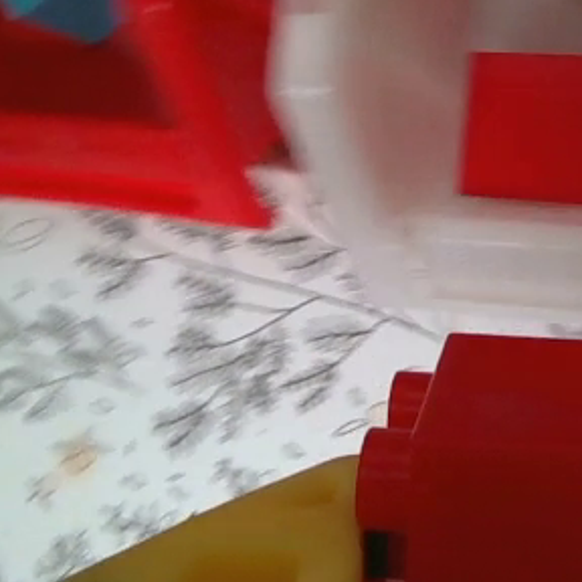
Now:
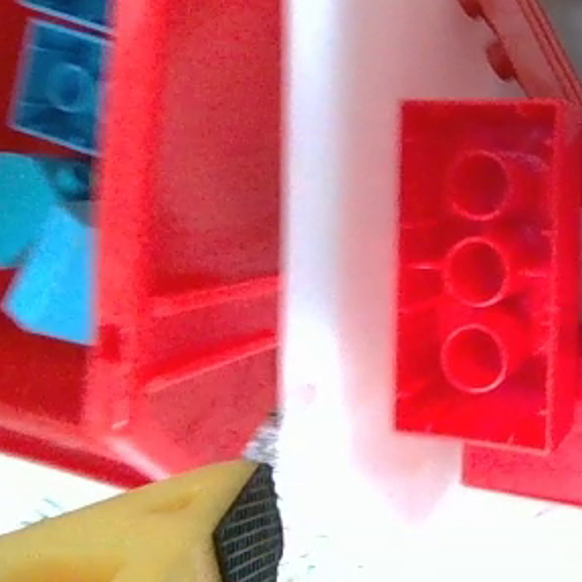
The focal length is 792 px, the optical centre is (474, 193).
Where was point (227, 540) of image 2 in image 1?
on the gripper
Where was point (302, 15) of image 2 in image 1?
out of view
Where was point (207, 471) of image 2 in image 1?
on the gripper
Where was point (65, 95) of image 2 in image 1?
out of view
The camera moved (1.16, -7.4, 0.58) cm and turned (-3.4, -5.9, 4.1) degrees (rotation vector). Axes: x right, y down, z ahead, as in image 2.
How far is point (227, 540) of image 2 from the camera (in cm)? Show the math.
Same point in image 1: it moves with the camera, so can't triangulate
Estimated depth ≈ 7.9 cm
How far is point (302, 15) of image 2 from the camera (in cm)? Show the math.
Same point in image 1: out of view, so can't triangulate
Estimated depth ≈ 13.2 cm
